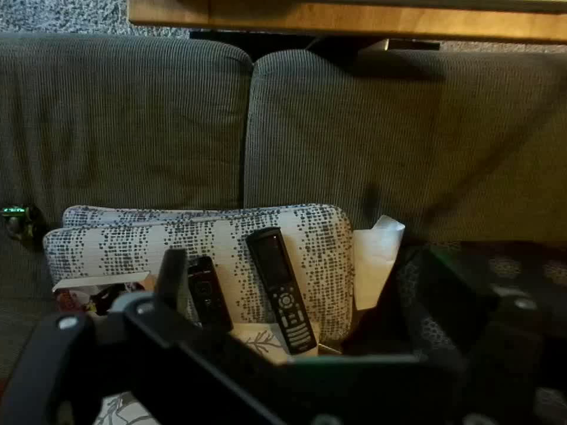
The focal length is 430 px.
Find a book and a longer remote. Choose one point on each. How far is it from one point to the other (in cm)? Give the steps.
Book: pixel (96, 294), depth ≈ 76.8 cm
Longer remote: pixel (282, 288), depth ≈ 74.1 cm
Offset in the image plane ≈ 32.7 cm
Depth offset = 76.8 - 74.1 = 2.7 cm
Total distance = sqrt(offset in the image plane^2 + depth offset^2) = sqrt(32.7^2 + 2.7^2) = 32.8 cm
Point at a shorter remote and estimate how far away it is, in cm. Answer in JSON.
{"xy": [209, 291], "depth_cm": 74.8}
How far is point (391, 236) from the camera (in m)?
0.859
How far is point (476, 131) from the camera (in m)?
0.803
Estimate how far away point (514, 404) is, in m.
0.073
